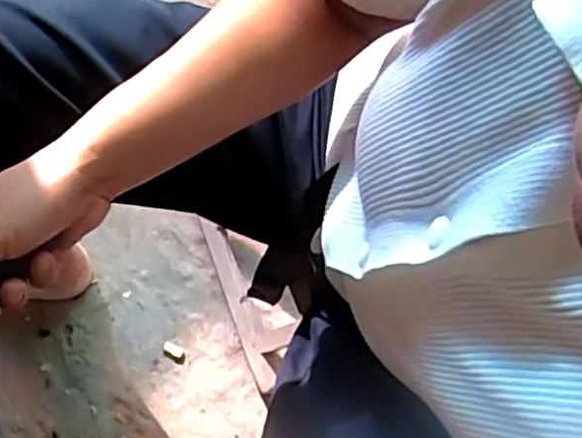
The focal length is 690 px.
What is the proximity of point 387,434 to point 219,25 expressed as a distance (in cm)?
29.6

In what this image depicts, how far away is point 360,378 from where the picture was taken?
53.4 centimetres

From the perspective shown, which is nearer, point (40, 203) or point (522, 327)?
point (522, 327)

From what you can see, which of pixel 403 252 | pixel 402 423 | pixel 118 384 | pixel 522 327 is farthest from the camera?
pixel 118 384

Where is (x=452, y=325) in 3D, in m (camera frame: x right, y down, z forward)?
(0.066, 0.044, 0.322)

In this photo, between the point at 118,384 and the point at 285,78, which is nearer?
the point at 285,78

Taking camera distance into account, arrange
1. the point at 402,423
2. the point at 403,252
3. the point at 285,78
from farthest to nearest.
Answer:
the point at 402,423
the point at 285,78
the point at 403,252

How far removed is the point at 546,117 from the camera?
0.863ft

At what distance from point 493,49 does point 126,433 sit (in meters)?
0.736

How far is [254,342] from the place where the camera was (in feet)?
2.994

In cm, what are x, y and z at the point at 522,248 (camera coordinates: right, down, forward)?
(8.4, 1.0, 28.6)

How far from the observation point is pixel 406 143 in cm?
34.5

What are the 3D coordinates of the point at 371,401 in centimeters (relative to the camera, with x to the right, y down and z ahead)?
(5.2, 12.6, 52.0)

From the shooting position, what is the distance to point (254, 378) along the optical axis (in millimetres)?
920

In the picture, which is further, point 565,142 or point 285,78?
point 285,78

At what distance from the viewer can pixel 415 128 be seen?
33.7cm

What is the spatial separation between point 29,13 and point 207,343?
21.94 inches

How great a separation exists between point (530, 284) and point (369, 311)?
13.4 centimetres

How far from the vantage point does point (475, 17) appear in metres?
0.279

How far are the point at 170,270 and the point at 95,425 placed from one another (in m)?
0.224

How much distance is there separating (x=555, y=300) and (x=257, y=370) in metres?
0.671

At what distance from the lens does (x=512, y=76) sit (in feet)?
0.894

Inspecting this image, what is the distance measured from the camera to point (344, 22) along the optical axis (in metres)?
0.446
